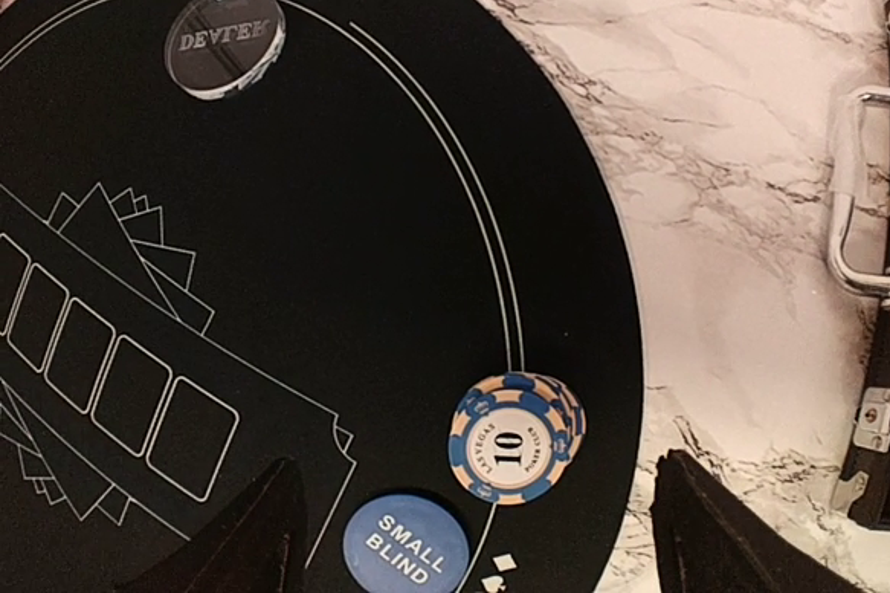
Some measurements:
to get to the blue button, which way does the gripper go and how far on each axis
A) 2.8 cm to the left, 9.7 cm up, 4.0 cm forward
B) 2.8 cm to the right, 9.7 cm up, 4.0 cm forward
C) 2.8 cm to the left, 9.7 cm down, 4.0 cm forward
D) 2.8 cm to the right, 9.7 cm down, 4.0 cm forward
C)
